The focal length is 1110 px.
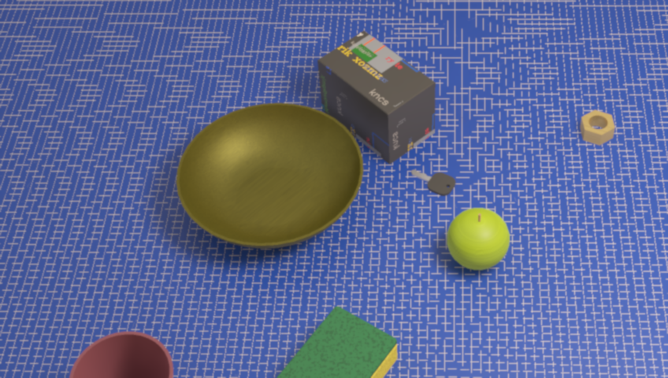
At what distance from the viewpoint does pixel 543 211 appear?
113.9cm

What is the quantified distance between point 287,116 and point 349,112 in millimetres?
66

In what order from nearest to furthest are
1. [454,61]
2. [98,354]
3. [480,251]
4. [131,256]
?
[98,354]
[480,251]
[131,256]
[454,61]

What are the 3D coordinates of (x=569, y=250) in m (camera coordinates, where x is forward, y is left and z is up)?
(1.106, -0.234, -0.061)

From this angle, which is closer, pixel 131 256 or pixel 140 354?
pixel 140 354

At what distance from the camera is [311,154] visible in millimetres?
1193

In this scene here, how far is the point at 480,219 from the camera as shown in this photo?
1.07 m

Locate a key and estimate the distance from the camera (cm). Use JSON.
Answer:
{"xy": [437, 182], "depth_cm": 116.8}

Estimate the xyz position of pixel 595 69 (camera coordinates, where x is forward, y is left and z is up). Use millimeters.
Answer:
(1264, -297, 136)

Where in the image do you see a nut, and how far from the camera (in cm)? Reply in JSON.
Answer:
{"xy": [598, 121], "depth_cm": 120.3}

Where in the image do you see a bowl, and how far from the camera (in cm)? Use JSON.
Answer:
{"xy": [269, 175], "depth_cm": 118.7}

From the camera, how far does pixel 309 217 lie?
114.6 centimetres

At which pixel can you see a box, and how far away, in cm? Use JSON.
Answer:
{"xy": [377, 96], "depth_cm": 114.8}

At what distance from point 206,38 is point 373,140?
0.910ft

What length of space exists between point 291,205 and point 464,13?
13.88 inches

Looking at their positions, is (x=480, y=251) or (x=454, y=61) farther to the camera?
(x=454, y=61)

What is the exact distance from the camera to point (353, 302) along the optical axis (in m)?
1.08

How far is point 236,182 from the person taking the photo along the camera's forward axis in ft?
3.88

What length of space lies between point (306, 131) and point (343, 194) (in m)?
0.09

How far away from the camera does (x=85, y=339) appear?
107.4 cm

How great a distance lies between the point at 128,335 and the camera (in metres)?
0.98
